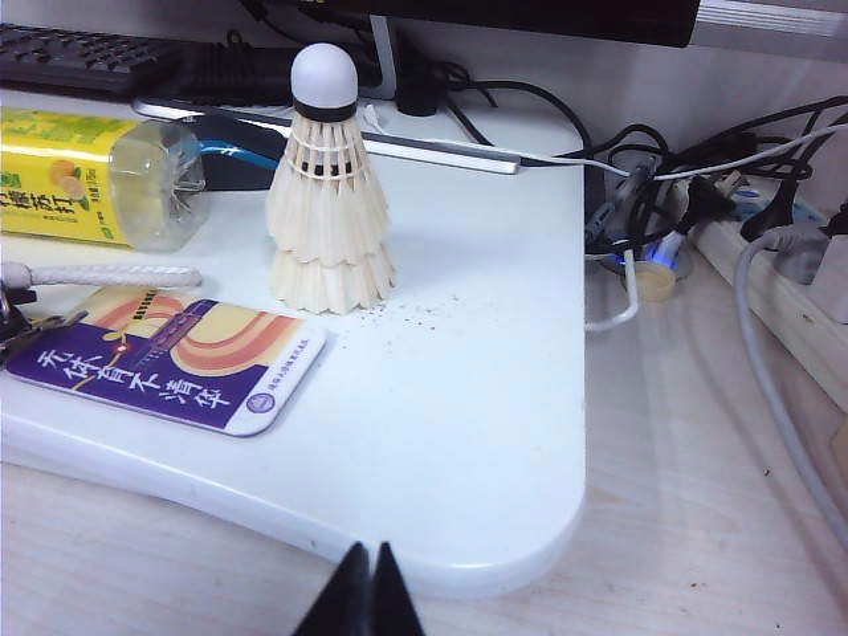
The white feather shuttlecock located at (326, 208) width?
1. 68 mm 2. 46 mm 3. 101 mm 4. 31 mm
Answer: 2.
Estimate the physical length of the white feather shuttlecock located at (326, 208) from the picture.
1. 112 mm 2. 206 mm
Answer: 1.
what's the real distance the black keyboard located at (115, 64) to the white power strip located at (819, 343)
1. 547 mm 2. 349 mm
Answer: 1.
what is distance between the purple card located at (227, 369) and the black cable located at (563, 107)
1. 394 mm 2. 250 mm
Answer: 1.
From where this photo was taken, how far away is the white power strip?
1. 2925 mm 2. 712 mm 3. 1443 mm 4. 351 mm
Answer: 4.
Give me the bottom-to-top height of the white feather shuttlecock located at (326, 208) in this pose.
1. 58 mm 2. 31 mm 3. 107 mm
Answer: 3.
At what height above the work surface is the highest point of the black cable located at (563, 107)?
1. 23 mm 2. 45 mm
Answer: 1.
